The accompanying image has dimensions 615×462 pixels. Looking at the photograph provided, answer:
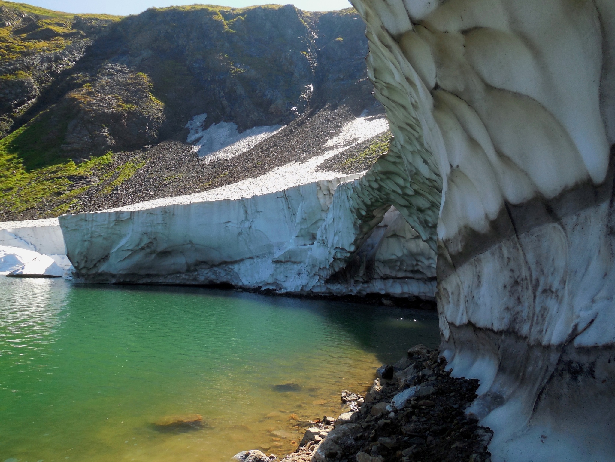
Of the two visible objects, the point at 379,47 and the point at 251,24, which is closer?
the point at 379,47

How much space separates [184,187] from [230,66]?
18.3 metres

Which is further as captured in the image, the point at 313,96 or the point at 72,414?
the point at 313,96

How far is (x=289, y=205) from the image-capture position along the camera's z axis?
46.2ft

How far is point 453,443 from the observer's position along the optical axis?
1.77m

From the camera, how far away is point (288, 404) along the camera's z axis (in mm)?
3926

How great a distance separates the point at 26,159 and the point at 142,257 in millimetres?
24281

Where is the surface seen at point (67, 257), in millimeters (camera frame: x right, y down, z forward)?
(-10439, 1156, 17766)

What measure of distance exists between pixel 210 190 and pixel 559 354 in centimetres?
2500

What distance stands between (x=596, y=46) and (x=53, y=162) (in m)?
38.1

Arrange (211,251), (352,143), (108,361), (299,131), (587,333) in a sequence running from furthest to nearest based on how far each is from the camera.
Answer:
1. (299,131)
2. (352,143)
3. (211,251)
4. (108,361)
5. (587,333)

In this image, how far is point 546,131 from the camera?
1.85m

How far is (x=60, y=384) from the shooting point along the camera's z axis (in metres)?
4.35

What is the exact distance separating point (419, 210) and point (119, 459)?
21.8ft

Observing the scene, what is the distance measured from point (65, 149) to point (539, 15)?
38683 mm

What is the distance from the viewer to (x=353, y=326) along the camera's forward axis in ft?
26.9

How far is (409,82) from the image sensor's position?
3.14 meters

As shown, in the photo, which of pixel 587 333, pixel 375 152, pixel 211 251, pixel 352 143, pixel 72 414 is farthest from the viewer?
pixel 352 143

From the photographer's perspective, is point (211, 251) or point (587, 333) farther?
point (211, 251)

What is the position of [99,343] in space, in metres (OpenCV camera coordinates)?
(-3.13, 1.69, 6.14)

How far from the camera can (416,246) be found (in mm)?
10320

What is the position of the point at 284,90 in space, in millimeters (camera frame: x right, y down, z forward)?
(-2307, -13945, 40500)

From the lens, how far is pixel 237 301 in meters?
11.6
